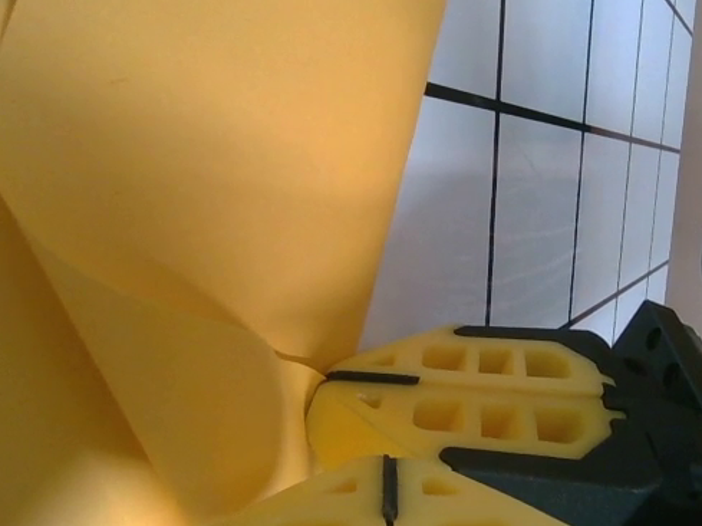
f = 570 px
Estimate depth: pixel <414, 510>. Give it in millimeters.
about 71 mm
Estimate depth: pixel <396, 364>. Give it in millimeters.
about 133 mm
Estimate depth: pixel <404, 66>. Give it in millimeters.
about 152 mm
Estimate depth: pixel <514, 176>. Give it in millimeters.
about 215 mm
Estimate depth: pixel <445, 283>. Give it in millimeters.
about 182 mm
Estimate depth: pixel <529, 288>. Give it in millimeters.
about 240 mm
